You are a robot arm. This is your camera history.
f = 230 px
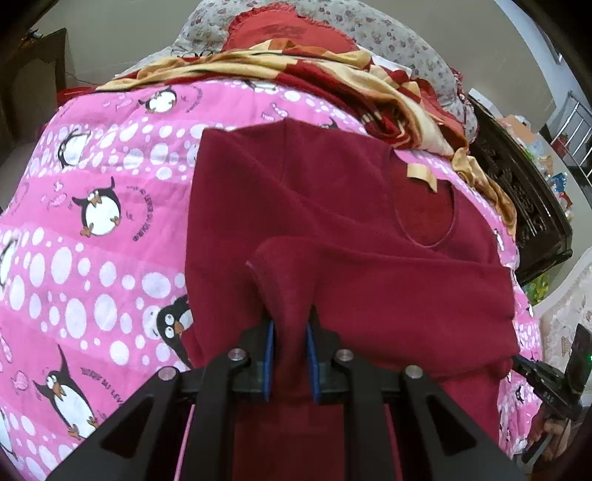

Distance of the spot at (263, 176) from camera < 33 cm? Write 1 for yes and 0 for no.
1

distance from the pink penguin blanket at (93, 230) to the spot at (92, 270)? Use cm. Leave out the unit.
3.0

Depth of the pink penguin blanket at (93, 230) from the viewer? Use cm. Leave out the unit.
11.5

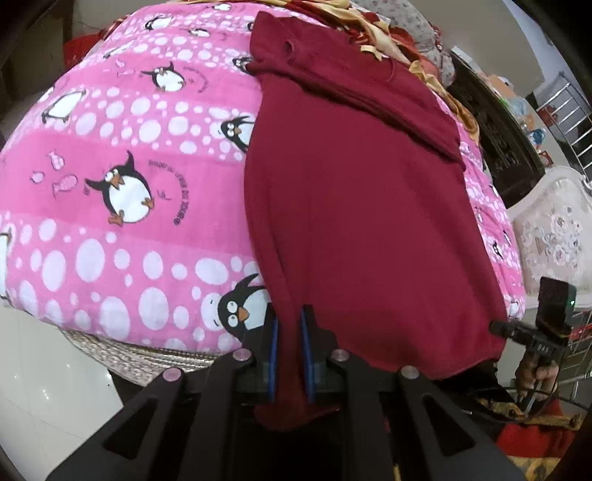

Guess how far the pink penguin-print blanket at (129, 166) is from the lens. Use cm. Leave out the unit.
12.2

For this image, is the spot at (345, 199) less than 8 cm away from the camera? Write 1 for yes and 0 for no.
0

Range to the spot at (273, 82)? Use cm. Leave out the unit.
19.6

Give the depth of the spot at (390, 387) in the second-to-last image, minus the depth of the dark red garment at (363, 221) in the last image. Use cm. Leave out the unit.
-12.1

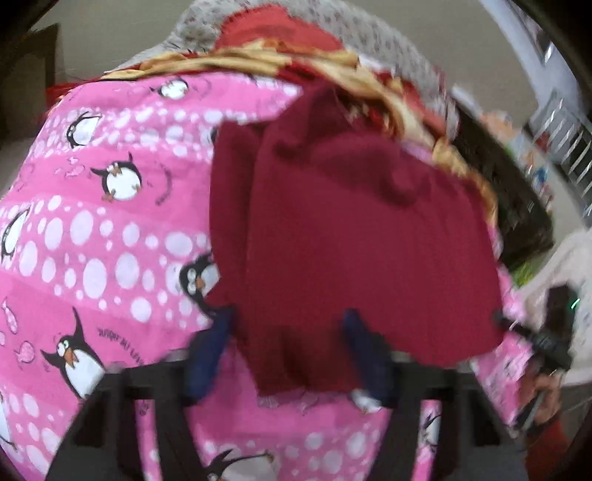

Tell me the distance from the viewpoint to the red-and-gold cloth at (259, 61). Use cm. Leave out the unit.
22.7

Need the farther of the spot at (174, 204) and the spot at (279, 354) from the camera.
spot at (174, 204)

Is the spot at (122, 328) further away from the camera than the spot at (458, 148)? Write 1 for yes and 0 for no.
0

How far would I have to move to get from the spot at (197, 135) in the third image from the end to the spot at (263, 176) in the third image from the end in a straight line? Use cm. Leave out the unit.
8.7

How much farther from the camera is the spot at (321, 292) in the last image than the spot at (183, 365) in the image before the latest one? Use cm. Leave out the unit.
2.8

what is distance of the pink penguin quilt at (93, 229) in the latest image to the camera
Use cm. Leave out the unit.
11.0

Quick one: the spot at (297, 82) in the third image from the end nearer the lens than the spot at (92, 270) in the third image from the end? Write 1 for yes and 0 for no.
0

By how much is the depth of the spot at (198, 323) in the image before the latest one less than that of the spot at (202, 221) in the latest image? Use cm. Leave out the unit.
4.1

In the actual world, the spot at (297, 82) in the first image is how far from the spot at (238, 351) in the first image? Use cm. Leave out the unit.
28.6

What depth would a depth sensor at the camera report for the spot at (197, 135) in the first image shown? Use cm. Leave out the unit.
16.8

